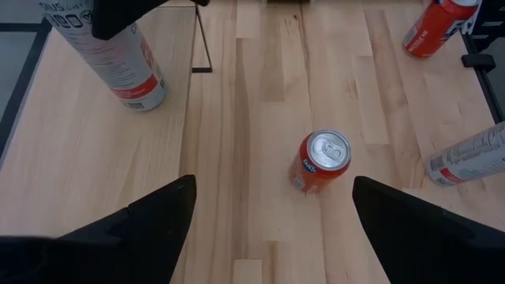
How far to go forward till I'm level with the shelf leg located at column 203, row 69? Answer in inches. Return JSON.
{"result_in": 16.7}
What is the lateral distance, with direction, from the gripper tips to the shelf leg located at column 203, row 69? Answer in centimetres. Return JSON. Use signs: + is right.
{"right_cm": -11.2}
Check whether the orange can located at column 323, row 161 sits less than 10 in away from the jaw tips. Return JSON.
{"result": true}
